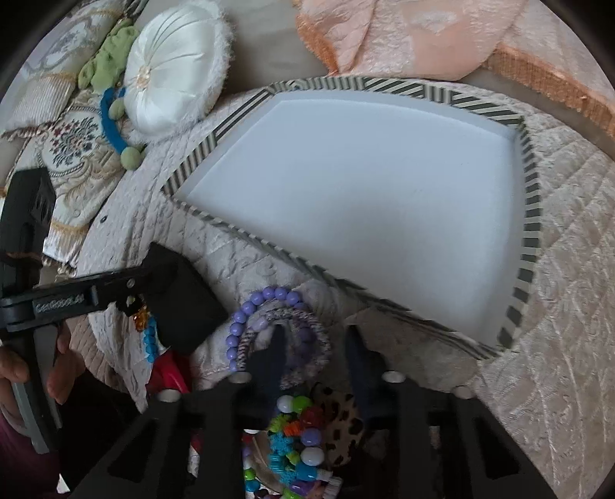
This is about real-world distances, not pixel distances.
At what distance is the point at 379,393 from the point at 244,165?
251 millimetres

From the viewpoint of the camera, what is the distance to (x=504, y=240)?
12.1 centimetres

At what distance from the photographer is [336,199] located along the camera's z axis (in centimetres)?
17.7

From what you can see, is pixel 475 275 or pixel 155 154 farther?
pixel 155 154

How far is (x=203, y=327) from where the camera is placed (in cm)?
14.2

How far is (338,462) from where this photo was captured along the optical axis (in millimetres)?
84

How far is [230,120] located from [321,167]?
0.551ft

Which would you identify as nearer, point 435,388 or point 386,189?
point 435,388

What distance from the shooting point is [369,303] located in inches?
4.94

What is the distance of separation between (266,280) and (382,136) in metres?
0.172

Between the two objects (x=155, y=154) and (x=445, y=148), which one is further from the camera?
(x=155, y=154)

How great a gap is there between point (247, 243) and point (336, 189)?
0.278ft

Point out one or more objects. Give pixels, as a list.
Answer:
- woven purple bracelet (308, 319)

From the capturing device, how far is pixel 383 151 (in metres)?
0.184

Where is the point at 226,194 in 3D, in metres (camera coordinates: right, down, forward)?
(-0.085, -0.081, 0.225)

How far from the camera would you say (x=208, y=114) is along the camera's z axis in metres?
0.391

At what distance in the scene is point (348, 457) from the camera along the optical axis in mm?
82

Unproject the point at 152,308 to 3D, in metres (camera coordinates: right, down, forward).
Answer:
(-0.115, 0.026, 0.146)
